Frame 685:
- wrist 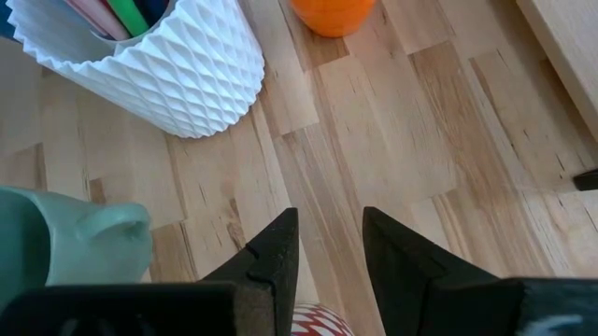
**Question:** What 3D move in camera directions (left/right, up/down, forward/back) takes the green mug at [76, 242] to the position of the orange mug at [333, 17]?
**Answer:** 15.7 centimeters to the right, 16.2 centimeters up and 5.9 centimeters forward

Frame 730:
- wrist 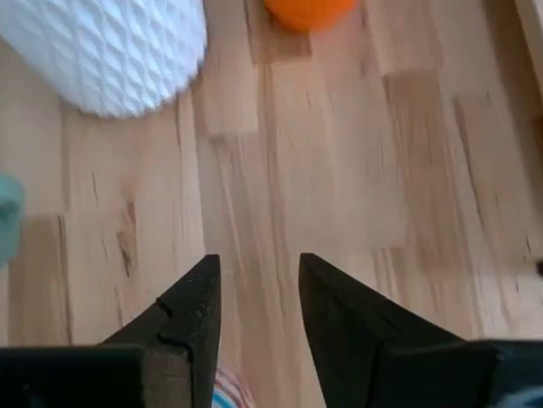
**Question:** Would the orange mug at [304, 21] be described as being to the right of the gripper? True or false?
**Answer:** True

